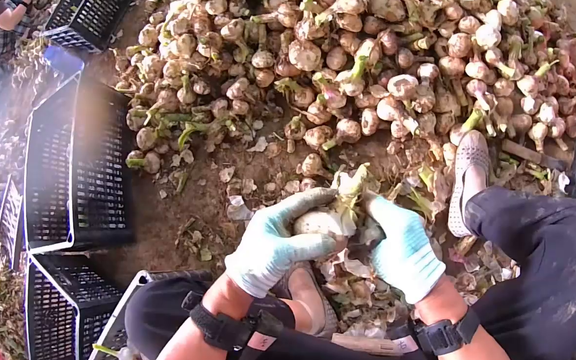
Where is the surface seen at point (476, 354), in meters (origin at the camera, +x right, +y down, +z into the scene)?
(0.178, 0.170, 0.215)

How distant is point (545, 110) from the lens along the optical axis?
0.493 metres

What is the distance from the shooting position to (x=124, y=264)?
0.722 meters

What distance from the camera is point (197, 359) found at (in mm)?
253

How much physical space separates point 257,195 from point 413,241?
46.0 cm

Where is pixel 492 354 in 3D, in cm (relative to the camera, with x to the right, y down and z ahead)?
(19.7, 17.3, 21.1)

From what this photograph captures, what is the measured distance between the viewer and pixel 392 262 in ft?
0.892

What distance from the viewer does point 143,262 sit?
72.1 cm

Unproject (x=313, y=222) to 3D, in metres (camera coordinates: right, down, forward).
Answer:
(0.025, 0.042, 0.299)

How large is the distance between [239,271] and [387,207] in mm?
156

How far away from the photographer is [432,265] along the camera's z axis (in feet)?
0.840

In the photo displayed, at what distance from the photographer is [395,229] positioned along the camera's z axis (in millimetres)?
274

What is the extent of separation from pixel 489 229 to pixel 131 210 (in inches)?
32.60

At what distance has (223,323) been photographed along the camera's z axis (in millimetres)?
270

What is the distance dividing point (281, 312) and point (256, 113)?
436 millimetres

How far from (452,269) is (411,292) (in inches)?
15.68

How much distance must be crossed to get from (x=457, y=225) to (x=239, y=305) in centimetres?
46.3

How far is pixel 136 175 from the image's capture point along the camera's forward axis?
76.1cm
